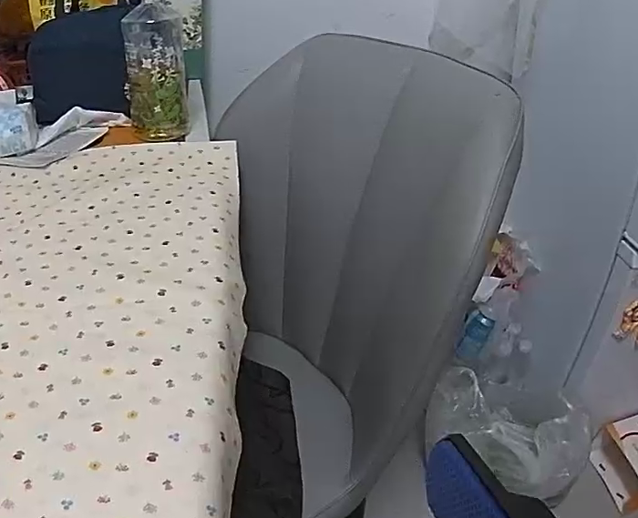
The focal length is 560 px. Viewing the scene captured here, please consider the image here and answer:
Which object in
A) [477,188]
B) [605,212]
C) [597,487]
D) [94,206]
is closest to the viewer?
[477,188]

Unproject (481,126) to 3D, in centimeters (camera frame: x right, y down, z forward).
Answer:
(17.7, -13.9, 57.1)

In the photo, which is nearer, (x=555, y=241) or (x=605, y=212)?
(x=605, y=212)

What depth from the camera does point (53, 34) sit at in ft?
2.464

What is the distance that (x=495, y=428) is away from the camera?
104.5 cm

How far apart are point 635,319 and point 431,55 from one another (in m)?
0.698

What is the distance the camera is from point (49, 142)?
756 millimetres

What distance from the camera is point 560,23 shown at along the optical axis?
101.4 cm

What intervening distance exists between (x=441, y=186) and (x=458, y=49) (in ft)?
2.427

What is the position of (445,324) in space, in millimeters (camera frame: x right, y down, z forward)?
(128, 64, 553)

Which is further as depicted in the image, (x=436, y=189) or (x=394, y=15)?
(x=394, y=15)

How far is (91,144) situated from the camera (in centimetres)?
76.5

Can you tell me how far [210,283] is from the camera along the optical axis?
0.493 metres

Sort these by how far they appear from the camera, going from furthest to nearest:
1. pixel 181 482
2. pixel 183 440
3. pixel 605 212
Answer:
1. pixel 605 212
2. pixel 183 440
3. pixel 181 482

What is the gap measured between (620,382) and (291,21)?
106.7cm

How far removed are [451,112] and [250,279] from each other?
40.6 centimetres

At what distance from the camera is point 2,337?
1.322 feet

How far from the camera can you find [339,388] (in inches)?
31.38

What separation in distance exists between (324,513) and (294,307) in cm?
32.1

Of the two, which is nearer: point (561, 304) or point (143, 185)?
point (143, 185)

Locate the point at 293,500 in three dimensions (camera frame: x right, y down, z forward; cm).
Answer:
(-2.1, 27.8, 60.7)

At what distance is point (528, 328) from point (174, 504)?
3.792 ft

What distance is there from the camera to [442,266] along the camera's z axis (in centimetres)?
55.9
